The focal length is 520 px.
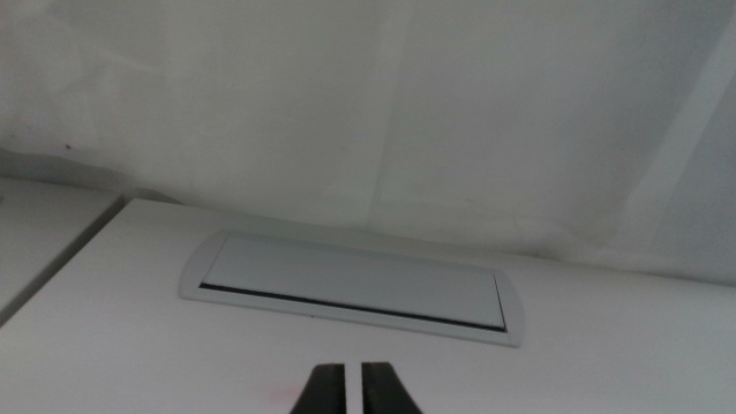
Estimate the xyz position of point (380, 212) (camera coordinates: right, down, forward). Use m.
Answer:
(0.014, 0.007, 0.606)

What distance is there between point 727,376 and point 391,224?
355mm

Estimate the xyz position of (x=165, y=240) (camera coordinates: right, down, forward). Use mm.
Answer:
(-211, 35, 547)

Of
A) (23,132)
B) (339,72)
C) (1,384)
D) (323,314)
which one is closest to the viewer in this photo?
(1,384)

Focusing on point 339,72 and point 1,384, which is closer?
point 1,384

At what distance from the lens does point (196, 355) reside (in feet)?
1.383

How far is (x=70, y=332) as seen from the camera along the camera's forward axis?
421 millimetres

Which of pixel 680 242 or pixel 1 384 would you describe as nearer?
pixel 1 384

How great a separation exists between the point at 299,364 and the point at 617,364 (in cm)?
28.5

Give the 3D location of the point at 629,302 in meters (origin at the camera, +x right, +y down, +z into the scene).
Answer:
(0.277, 0.102, 0.559)

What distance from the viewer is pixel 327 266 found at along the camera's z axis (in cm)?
54.4

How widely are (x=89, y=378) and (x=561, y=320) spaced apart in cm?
41.9

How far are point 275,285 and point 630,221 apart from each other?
0.398 metres

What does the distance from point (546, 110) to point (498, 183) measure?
0.093 metres

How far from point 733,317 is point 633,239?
12.4 centimetres

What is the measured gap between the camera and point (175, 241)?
548mm

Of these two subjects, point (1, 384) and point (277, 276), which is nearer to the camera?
point (1, 384)

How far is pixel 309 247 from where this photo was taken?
57.0cm

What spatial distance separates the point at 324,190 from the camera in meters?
0.597

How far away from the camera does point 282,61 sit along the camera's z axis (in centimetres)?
52.4

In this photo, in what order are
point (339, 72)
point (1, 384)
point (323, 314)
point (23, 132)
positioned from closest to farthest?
1. point (1, 384)
2. point (323, 314)
3. point (339, 72)
4. point (23, 132)

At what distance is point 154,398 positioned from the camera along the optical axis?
384mm

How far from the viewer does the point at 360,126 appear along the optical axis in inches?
21.76
